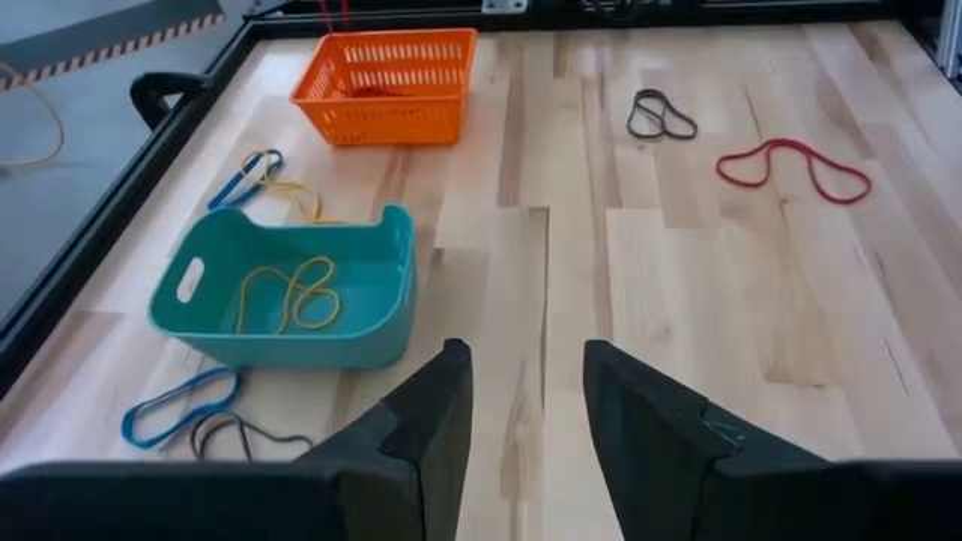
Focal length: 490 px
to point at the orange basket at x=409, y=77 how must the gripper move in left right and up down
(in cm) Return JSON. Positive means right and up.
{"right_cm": -8.8, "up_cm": 7.6}
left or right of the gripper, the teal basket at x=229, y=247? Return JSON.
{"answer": "left"}
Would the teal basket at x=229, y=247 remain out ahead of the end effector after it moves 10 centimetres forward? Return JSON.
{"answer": true}
